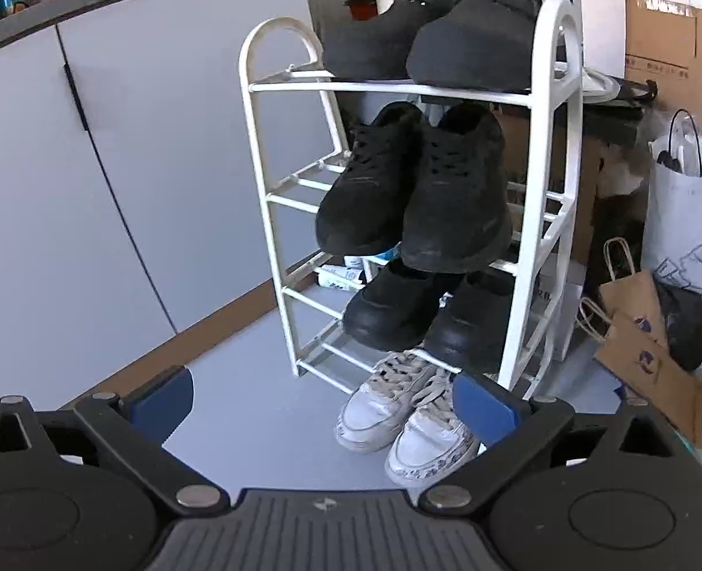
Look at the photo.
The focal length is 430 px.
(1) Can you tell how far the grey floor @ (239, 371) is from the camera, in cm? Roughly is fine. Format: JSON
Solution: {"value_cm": 85}
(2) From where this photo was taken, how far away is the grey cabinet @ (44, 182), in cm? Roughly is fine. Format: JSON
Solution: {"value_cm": 53}
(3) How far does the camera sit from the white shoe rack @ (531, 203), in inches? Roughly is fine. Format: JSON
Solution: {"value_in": 14}
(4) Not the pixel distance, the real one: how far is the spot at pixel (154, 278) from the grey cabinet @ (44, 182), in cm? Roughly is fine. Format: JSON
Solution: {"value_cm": 28}
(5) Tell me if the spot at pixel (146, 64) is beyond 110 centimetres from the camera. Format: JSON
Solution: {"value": false}
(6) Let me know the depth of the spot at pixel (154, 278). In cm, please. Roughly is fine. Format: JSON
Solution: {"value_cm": 75}
